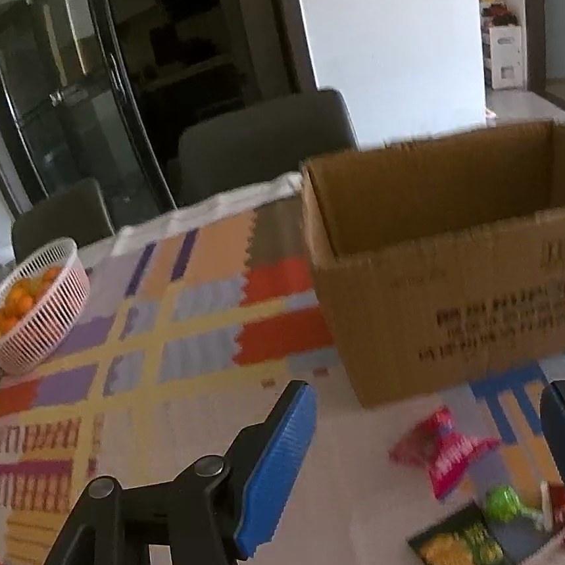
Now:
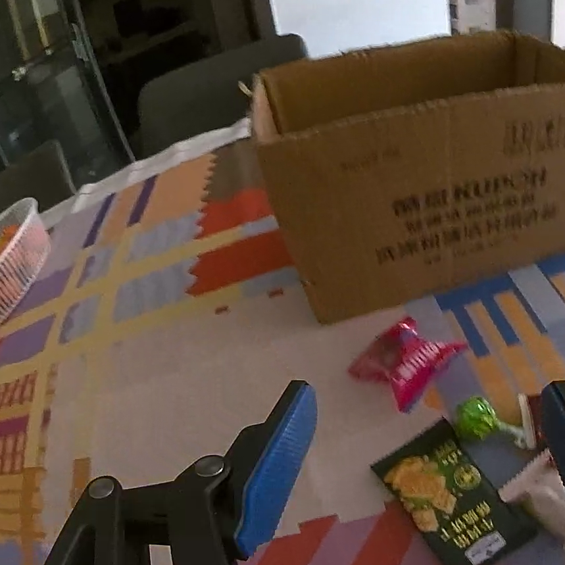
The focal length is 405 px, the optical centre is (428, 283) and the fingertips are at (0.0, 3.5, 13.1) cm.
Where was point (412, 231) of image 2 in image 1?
[452, 336]
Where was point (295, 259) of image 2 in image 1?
[338, 343]
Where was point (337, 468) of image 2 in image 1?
[377, 540]
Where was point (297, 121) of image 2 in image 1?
[342, 209]
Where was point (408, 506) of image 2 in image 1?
out of view
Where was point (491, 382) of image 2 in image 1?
[517, 470]
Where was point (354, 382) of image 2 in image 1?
[393, 464]
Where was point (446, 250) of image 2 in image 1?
[482, 349]
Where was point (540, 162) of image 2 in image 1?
out of view
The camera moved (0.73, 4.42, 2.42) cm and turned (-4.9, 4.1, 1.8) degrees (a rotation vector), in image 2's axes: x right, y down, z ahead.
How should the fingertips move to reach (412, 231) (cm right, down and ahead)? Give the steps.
In image 1: (452, 336)
Lens distortion: small
Corrected for the turn = (452, 336) rotated by (4.9, -4.1, -1.8) degrees = (424, 301)
Shift in y = 301 − 231 = 70 px
Pixels from centre = 301 − 283 = 18 px
Depth = (focal length × move down − pixels from centre × move ahead) ÷ shift = (405 × 4.42 − 18 × 2.42) ÷ 70 = (1790.1 − 43.56) ÷ 70 = 1746.54 ÷ 70 = 25.0 cm
Right of the camera = (x − centre x) × depth ÷ focal length = (412 − 428) × 25.0 ÷ 405 = -1.0 cm
Down from the camera = (y − centre y) × depth ÷ focal length = (231 − 283) × 25.0 ÷ 405 = -3.2 cm
From the fingertips = (right, down, depth) − fingertips = (-1.0, -3.2, 25.0) − (0.0, 3.5, 13.1) = (-1.0, -6.7, 11.9) cm
Is that point where the fingertips would close? no
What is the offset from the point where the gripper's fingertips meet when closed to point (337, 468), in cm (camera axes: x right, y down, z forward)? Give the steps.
In image 1: (377, 540)
Lens distortion: too large to triangulate
Depth by eye ≈ 21.8 cm
Right of the camera ≈ -5.4 cm
Down from the camera ≈ 11.0 cm
From the fingertips = (right, down, depth) − fingertips = (-5.4, 11.0, 21.8) − (0.0, 3.5, 13.1) = (-5.4, 7.5, 8.7) cm
Is that point where the fingertips would close? no
